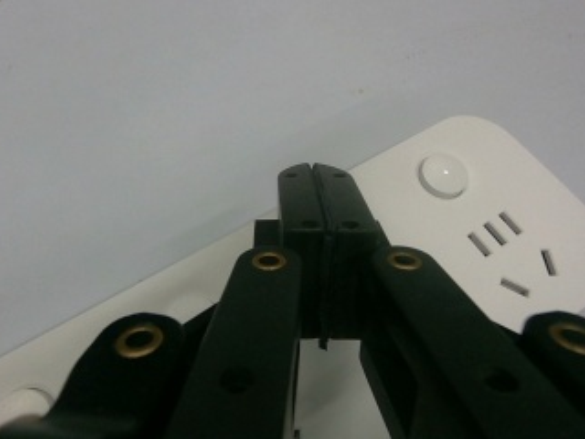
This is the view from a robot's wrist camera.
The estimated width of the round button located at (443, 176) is 1.6 centimeters.
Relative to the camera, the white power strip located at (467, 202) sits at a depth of 12.2 centimeters.
